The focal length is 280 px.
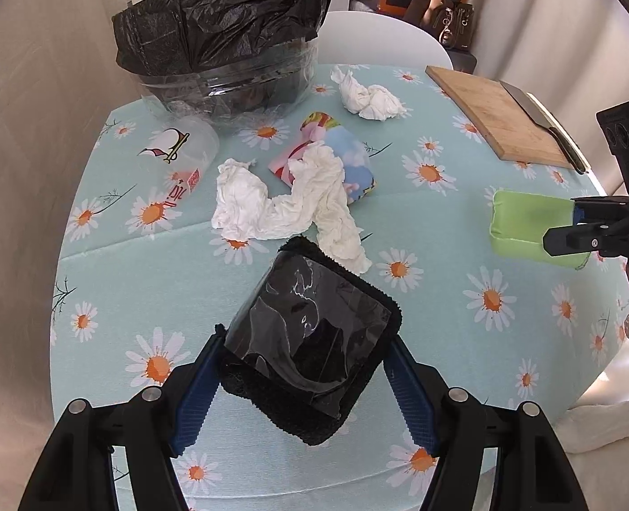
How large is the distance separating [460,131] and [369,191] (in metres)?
0.214

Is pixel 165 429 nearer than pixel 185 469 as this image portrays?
Yes

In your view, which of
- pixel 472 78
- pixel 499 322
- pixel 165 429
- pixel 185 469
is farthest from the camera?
pixel 472 78

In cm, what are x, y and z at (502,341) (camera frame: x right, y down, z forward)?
(17.8, 7.8, 20.7)

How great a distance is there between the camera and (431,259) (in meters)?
0.240

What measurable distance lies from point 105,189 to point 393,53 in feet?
1.999

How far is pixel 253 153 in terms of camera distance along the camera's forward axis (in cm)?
28.8

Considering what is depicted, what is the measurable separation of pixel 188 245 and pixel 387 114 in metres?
0.282

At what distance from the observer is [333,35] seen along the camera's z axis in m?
0.455

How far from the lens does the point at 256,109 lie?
271 millimetres

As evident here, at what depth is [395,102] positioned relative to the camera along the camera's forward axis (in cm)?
30.6

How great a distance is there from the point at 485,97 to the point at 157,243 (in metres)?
0.568

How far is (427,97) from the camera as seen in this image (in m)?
0.375

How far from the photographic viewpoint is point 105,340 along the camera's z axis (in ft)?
0.616

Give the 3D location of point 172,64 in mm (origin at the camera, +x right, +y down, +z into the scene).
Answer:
(-127, -177, 182)

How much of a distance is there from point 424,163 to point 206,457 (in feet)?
1.191

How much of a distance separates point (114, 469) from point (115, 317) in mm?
143

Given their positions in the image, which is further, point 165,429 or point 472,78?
point 472,78

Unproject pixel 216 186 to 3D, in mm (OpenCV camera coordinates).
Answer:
(-100, -72, 265)

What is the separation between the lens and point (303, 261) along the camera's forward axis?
109mm

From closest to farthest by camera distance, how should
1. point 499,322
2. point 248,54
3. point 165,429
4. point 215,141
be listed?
point 165,429, point 248,54, point 499,322, point 215,141

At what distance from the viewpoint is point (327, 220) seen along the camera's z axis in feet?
0.743
